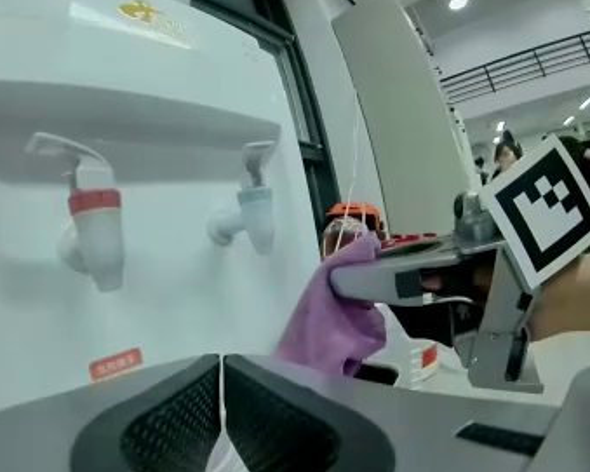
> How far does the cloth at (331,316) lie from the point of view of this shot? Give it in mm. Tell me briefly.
In camera coordinates, the cloth at (331,316) has a depth of 228 mm.
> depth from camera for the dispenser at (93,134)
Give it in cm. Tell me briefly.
The z-distance from the camera to the dispenser at (93,134) is 12.6 cm.
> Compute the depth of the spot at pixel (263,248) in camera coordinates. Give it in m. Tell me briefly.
The distance from the camera to the spot at pixel (263,248) is 0.184 m.
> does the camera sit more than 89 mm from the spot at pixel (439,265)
Yes
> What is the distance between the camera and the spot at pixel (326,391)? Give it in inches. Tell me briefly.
In camera coordinates, the spot at pixel (326,391) has a depth of 3.1 in.
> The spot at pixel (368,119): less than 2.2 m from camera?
Yes
